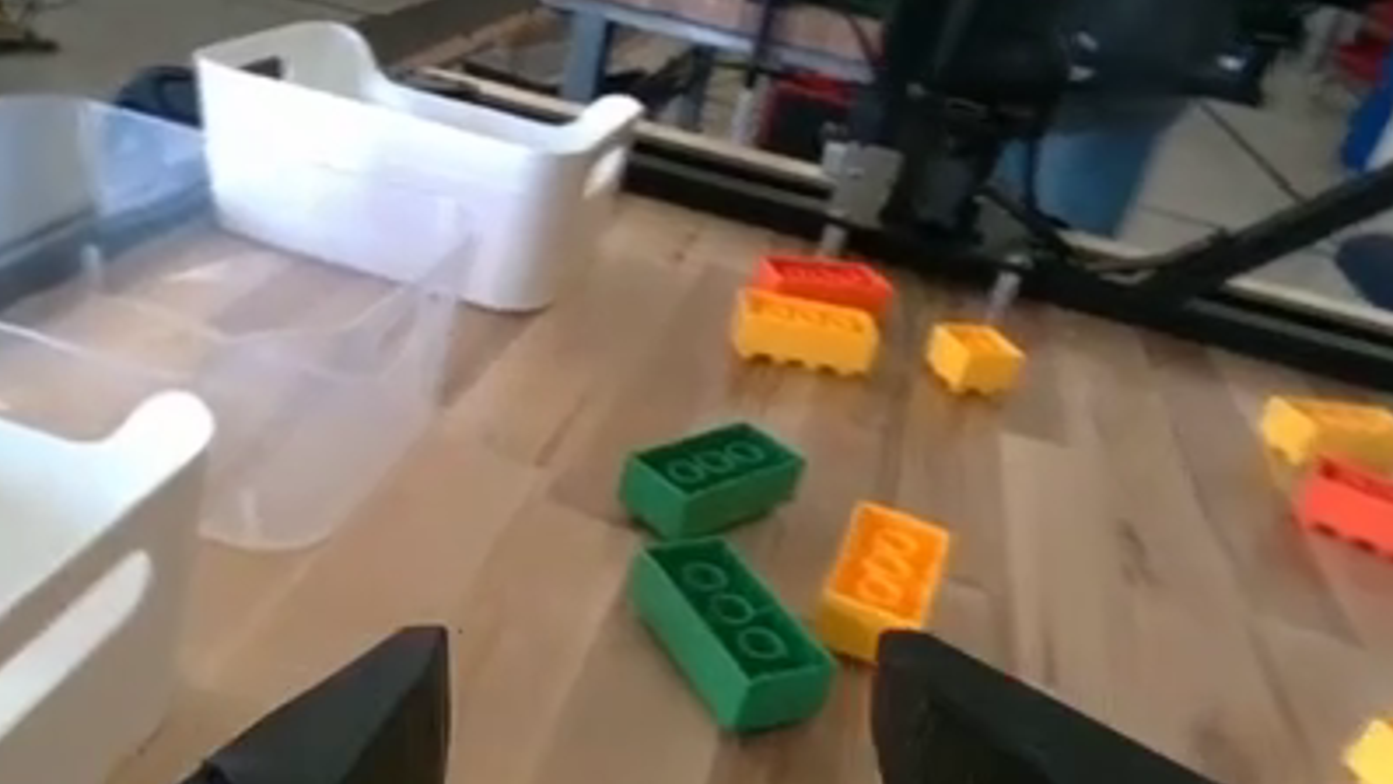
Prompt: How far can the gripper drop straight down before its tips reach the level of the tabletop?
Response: approx. 5.9 inches

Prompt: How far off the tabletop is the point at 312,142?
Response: approx. 2.2 inches

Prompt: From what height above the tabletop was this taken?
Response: approx. 8.8 inches

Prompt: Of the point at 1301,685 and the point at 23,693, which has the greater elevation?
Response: the point at 23,693

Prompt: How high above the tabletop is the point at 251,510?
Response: approx. 0.7 inches

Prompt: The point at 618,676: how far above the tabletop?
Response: approx. 0.0 inches

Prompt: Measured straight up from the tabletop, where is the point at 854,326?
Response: approx. 0.9 inches

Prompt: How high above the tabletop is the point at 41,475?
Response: approx. 1.9 inches

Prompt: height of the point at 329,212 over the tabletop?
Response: approx. 1.0 inches

